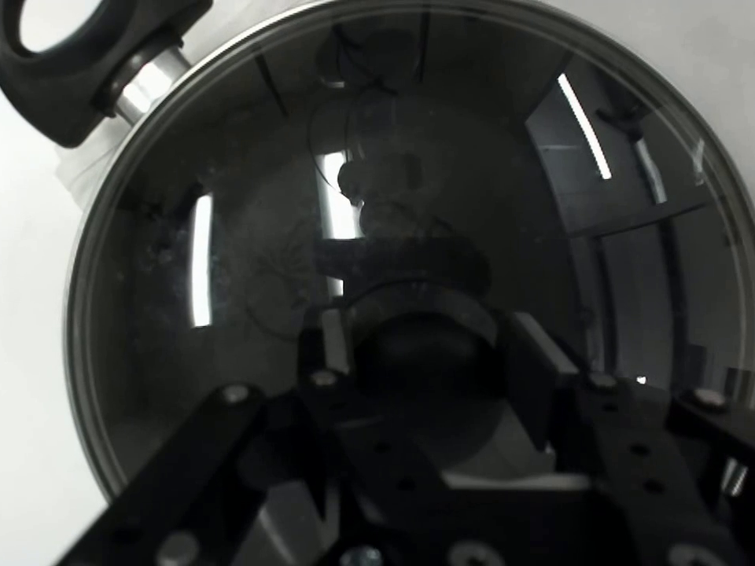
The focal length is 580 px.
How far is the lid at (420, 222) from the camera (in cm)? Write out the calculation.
Real size ≈ 23.7 cm
Edge pixels: (75, 267), (739, 181)
Size in pixels = √((739 − 75)² + (267 − 181)²) = 670 px
Distance from the camera = focal length × real size ÷ size in pixels = 580 × 23.7 ÷ 670 = 20.5 cm
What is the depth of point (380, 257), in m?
0.202
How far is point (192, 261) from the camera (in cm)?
21.7
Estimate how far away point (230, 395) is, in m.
0.116
